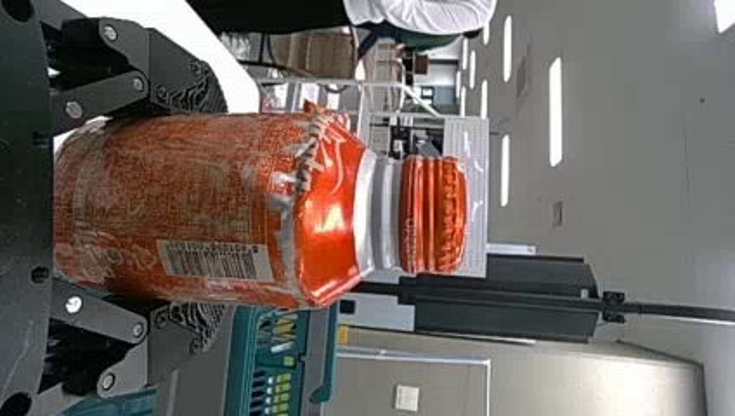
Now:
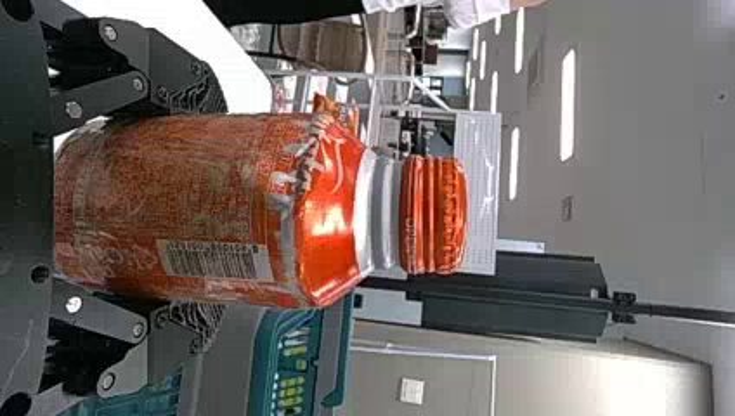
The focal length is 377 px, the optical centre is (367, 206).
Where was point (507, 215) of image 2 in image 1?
[497, 220]
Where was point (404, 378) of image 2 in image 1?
[399, 385]
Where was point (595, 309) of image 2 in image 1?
[586, 309]
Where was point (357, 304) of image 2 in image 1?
[351, 310]
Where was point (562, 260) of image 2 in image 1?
[553, 262]
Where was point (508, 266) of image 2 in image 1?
[500, 268]
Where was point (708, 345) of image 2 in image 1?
[699, 345]
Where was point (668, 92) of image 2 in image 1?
[651, 97]
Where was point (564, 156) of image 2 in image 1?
[553, 162]
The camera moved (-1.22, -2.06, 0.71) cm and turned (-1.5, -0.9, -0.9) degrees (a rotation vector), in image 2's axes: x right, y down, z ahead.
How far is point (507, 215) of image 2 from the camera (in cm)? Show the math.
In image 1: (497, 220)
Lens distortion: small
Corrected for the turn = (497, 220) rotated by (1.5, 0.9, 0.9) degrees = (503, 212)
Parallax in x = 503 − 507 = -4 px, too small to triangulate
Depth ≈ 621.1 cm
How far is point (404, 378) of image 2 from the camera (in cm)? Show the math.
In image 1: (399, 385)
Lens distortion: small
Corrected for the turn = (399, 385) rotated by (1.5, 0.9, 0.9) degrees = (402, 374)
Parallax in y = 374 − 378 = -4 px, too small to triangulate
Depth ≈ 217.0 cm
